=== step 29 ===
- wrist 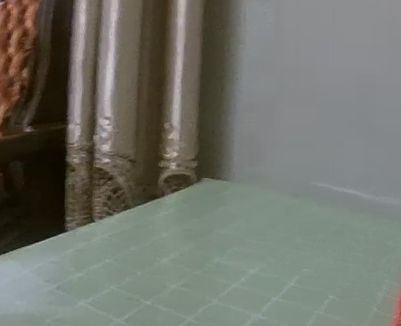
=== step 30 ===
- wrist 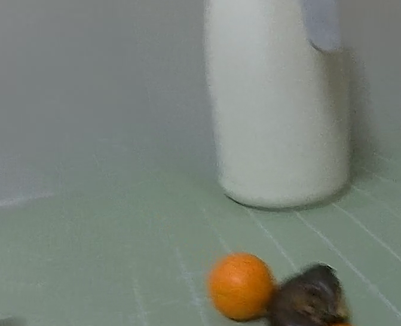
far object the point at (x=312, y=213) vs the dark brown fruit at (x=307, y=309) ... the point at (x=312, y=213)
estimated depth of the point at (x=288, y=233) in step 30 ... 35.4 centimetres
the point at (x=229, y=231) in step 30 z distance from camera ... 37.1 centimetres
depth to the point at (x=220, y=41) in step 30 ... 37.4 centimetres
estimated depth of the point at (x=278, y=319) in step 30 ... 22.4 centimetres
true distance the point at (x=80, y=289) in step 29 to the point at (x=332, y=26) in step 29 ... 51.8 centimetres
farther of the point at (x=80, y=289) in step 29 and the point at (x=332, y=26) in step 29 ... the point at (x=332, y=26) in step 29
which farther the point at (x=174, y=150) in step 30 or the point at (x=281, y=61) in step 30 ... the point at (x=174, y=150) in step 30
